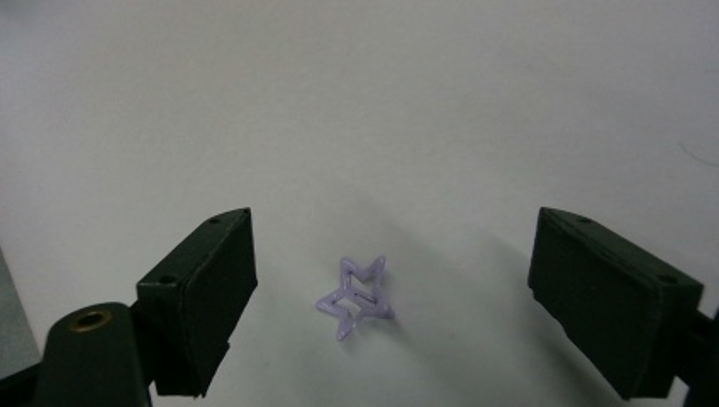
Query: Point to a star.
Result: 356,297
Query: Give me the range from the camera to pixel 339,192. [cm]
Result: Pixel 339,192 sits 14.2cm from the camera.
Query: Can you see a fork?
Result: no
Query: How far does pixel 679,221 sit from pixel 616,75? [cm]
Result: The straight-line distance between pixel 616,75 and pixel 679,221 is 5.7cm.
